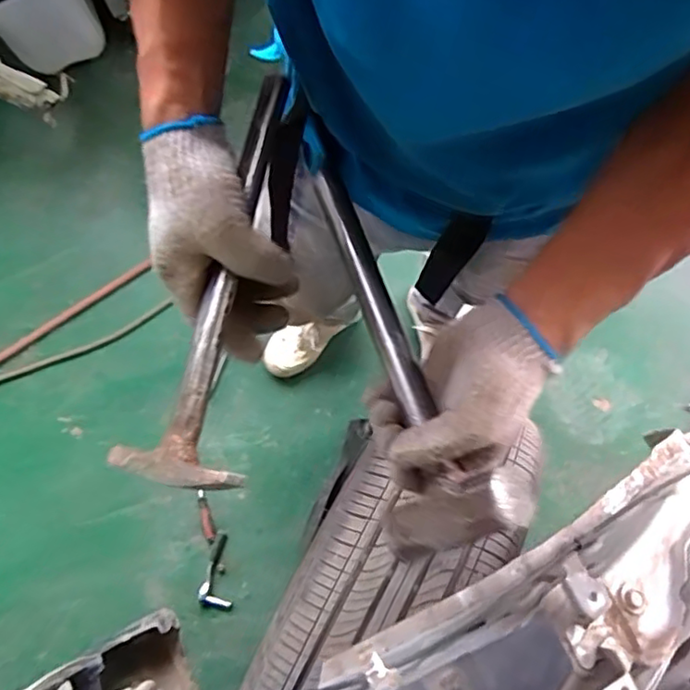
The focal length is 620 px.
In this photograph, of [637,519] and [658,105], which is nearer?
[658,105]

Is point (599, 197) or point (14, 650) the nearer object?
point (599, 197)

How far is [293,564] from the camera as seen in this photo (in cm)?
126.8

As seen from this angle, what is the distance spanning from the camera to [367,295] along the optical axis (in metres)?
0.485

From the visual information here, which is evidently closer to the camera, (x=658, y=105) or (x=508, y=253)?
(x=658, y=105)

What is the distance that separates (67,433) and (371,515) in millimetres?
912

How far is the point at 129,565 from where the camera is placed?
1.291 meters

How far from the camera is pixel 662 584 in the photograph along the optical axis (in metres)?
0.482

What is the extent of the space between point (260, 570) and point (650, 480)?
862 mm

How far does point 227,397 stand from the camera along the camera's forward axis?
1377 mm

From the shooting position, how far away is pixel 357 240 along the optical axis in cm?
50.4

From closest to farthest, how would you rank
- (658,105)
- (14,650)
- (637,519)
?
(658,105), (637,519), (14,650)

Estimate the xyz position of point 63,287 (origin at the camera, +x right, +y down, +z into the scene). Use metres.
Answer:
(-0.662, -0.136, 1.453)

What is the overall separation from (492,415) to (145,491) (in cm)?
111.8

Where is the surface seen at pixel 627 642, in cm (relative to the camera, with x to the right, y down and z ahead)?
(20.5, 21.6, 44.9)

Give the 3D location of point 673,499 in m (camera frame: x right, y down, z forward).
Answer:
(0.297, 0.140, 0.559)

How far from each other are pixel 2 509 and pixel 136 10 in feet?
4.056

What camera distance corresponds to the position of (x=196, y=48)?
40.2 centimetres

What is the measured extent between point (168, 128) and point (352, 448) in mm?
920

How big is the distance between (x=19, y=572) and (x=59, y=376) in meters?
0.413

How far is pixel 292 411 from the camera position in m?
1.359

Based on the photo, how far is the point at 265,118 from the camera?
0.443 meters

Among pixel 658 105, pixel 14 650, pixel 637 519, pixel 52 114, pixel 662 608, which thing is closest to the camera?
pixel 658 105
